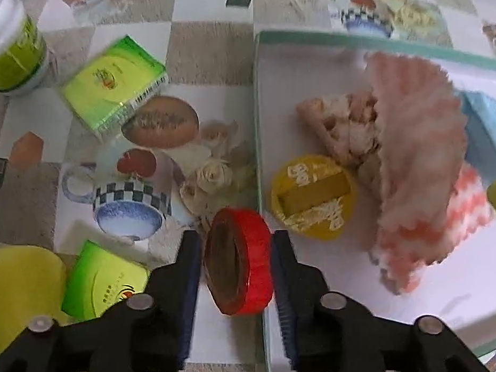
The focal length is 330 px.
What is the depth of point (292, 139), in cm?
21.3
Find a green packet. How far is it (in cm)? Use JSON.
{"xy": [114, 81], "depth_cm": 20.1}
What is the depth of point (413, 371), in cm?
5.5
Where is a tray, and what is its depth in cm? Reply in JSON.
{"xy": [394, 45], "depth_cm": 22.1}
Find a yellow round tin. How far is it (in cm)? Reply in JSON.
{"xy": [311, 196], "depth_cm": 18.2}
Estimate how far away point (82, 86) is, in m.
0.200
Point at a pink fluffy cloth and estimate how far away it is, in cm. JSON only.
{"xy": [415, 153], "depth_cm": 14.7}
